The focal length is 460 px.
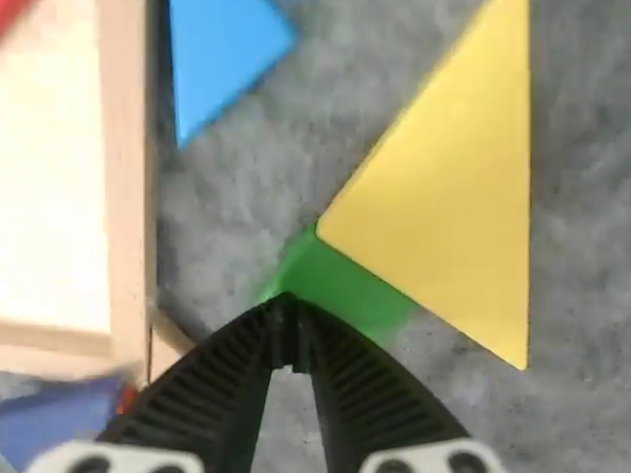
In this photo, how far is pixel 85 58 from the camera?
0.321 ft

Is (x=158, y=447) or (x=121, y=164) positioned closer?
(x=158, y=447)

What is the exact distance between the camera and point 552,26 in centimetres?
9.4

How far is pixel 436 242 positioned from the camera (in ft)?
0.360

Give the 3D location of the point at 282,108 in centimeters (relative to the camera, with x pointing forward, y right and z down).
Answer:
(10.4, -0.7, -2.9)

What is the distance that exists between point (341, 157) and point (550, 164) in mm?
48

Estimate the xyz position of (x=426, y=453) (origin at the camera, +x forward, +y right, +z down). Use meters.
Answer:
(0.075, 0.018, 0.034)

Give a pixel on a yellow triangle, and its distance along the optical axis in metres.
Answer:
(457, 215), 0.107 metres

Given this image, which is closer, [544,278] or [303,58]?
[303,58]

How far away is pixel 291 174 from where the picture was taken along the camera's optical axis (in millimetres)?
111

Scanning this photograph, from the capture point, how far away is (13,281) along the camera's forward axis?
12.3cm

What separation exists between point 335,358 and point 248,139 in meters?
0.053

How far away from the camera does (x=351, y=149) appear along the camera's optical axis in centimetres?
10.8

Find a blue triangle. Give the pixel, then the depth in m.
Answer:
(218,41), 0.089 m

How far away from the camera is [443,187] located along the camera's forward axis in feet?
0.343

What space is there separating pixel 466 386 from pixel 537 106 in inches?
3.18

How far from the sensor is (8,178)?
0.110 meters

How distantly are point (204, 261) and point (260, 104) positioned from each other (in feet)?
0.144

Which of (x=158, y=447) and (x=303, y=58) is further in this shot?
(x=303, y=58)
